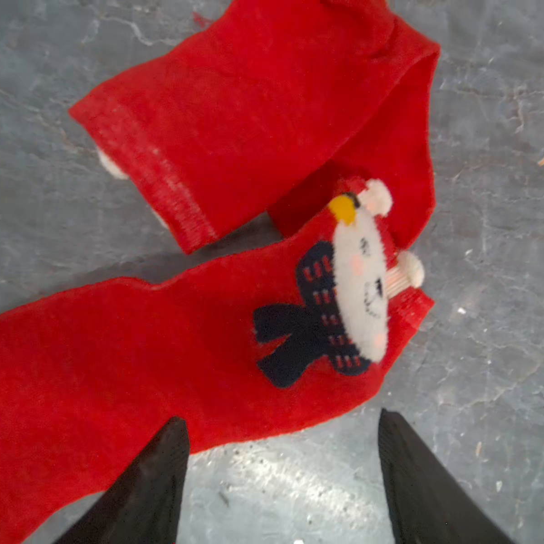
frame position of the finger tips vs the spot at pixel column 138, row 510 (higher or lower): Higher.
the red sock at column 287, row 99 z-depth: 12.4 cm.
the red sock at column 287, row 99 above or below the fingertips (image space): Above.
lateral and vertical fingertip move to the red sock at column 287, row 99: Right 0.3 cm, up 8.8 cm.
